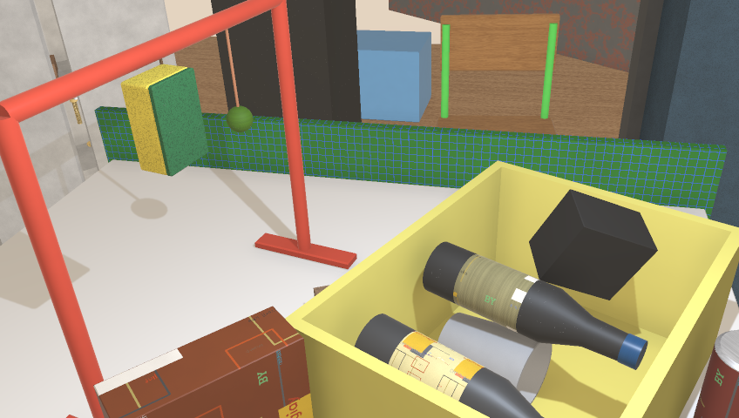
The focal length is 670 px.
How far does the sponge at pixel (166, 118) lie from the point of view of this shot? 620 mm
Give me the range from the camera to point (490, 236). 895 mm
How far is the sponge at pixel (166, 118) from point (261, 244)? 422 mm
What's the depth of point (610, 218) in this frame? 682 mm
